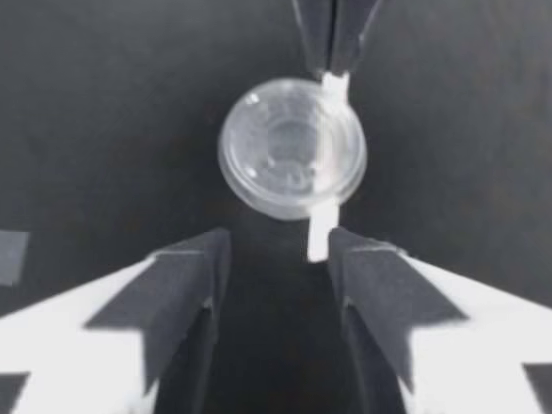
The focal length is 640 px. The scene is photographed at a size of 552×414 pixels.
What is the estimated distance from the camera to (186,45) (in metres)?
0.24

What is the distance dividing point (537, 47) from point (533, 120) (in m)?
0.03

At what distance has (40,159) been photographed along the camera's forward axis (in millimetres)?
224

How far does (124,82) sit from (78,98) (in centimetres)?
1.7

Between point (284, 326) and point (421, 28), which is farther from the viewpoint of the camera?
point (421, 28)

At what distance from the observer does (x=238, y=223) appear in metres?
0.22

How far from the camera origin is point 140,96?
9.24 inches

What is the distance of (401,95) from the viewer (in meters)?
0.24

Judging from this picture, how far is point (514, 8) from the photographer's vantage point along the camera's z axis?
0.26 meters

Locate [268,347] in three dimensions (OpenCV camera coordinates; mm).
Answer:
(-2, 45, 204)

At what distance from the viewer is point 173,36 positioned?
0.803 ft

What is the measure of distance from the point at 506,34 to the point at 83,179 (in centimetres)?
17.1

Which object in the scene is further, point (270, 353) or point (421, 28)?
point (421, 28)

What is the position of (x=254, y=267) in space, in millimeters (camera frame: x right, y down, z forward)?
(-7, 20, 213)

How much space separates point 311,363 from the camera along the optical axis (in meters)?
0.20

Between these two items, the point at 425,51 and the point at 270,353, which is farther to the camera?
the point at 425,51

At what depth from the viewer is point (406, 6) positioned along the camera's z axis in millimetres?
255

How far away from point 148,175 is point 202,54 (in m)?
0.05

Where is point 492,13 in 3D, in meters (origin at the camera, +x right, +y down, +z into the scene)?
(0.087, -0.078, 0.255)

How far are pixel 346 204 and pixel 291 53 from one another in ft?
0.21

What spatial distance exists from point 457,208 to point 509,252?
2.3 cm
